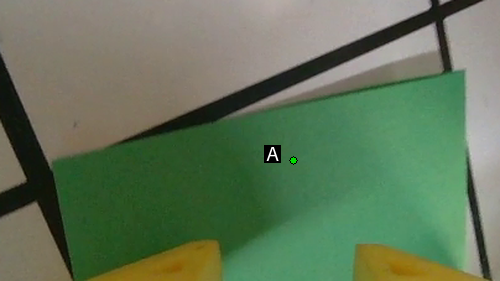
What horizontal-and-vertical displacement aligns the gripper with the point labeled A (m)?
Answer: right by 0.00, up by 0.01
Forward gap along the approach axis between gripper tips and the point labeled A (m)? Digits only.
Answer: 0.02
